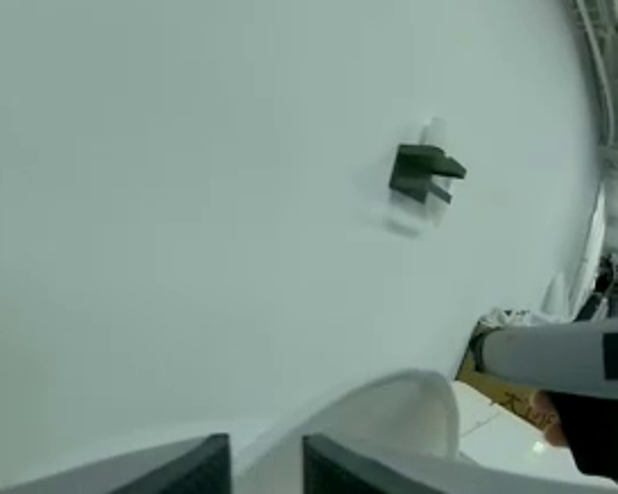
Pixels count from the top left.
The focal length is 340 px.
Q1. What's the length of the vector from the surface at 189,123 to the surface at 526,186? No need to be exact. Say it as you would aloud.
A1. one hundred fifty-six centimetres

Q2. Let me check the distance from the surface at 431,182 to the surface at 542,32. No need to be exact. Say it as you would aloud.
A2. one hundred twenty-nine centimetres

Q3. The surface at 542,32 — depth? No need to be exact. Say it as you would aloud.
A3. one hundred thirty-two centimetres

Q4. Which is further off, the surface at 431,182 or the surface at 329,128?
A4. the surface at 431,182

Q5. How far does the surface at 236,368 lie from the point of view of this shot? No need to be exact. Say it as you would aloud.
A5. sixty centimetres

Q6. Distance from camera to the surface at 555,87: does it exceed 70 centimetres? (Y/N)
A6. Y

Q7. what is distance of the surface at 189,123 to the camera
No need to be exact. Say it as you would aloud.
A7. forty-four centimetres

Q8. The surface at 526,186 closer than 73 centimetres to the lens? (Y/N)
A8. N

